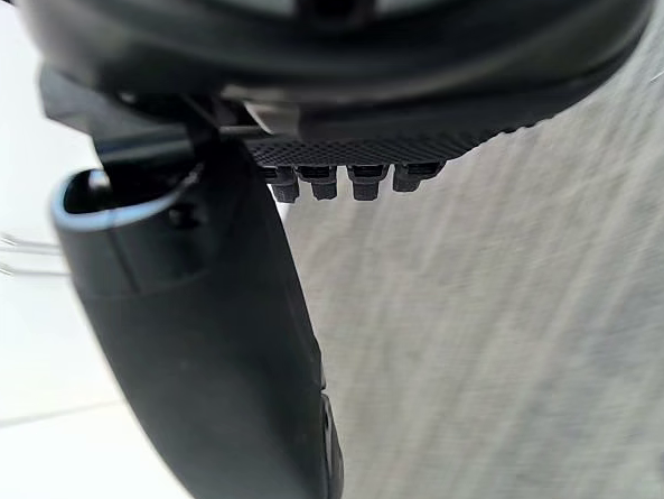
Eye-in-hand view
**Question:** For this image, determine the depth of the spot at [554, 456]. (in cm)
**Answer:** About 51.9 cm from the camera.

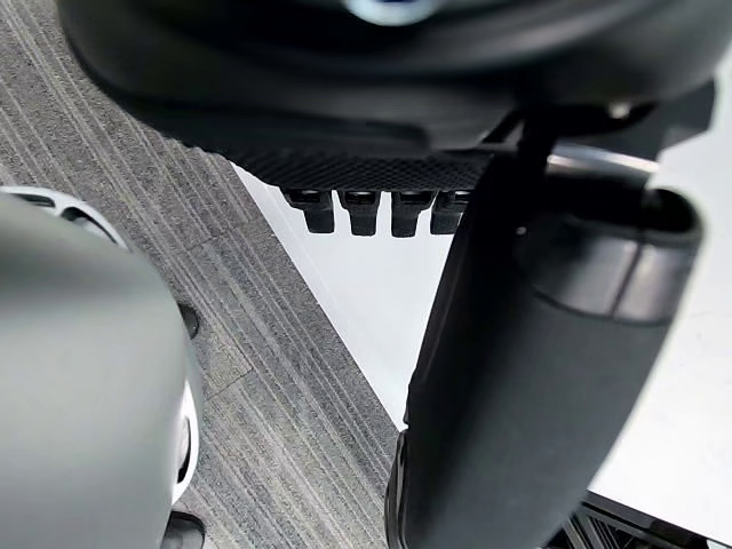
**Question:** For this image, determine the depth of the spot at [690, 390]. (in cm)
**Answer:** About 16.9 cm from the camera.

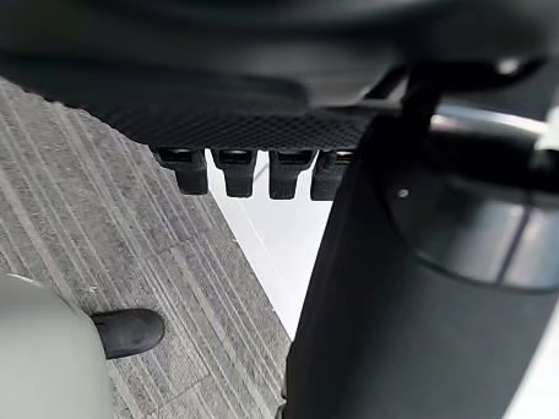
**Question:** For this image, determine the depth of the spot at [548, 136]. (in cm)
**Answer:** About 20.6 cm from the camera.

